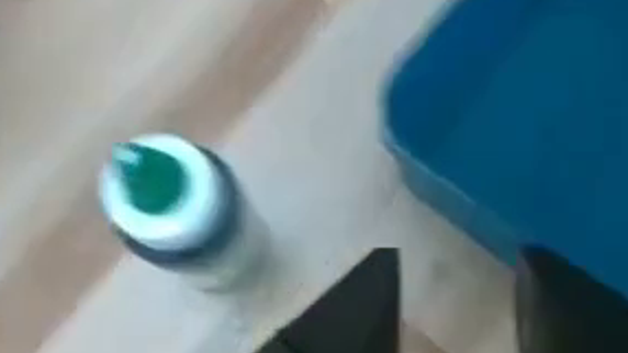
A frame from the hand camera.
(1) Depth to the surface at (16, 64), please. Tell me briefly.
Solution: Roughly 29.6cm.
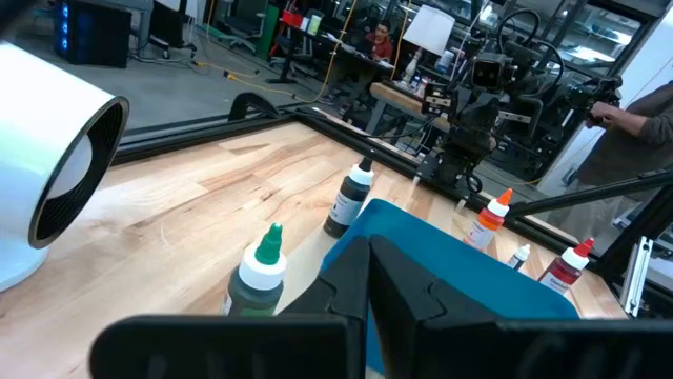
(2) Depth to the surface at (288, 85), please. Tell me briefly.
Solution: Roughly 430.9cm.
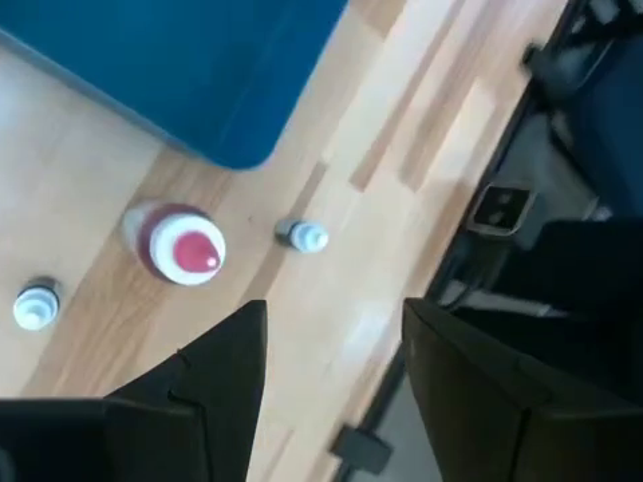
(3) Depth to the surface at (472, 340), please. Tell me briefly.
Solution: Roughly 8.1cm.
